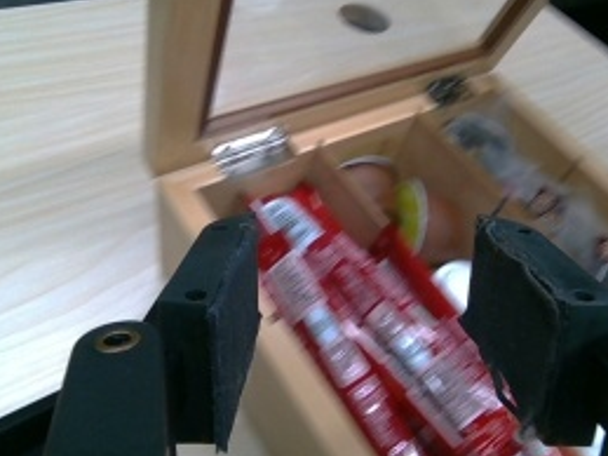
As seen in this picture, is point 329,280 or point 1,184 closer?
point 329,280

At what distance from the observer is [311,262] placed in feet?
0.721

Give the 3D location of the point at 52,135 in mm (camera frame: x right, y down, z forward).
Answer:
(-155, -57, 318)

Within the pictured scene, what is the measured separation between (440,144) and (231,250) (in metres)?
0.208

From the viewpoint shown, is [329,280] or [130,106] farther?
[130,106]

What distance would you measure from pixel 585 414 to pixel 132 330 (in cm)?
6.9

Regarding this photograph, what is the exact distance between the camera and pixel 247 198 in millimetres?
237

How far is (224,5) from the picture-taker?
0.542 ft

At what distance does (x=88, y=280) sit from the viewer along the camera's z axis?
26.4 centimetres

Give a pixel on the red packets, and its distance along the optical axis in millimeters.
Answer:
(379, 360), 189 millimeters

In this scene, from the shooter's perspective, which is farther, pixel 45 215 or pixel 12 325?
pixel 45 215

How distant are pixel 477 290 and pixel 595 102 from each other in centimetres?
46.2

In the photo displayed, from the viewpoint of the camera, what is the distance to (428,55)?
11.39 inches

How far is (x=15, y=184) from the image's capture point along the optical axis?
0.955 ft

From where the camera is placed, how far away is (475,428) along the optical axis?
0.171m

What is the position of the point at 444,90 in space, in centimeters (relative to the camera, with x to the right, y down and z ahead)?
(8.4, -8.1, 29.8)

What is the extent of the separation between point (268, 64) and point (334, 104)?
42 millimetres

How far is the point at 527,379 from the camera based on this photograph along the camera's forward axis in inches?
3.19
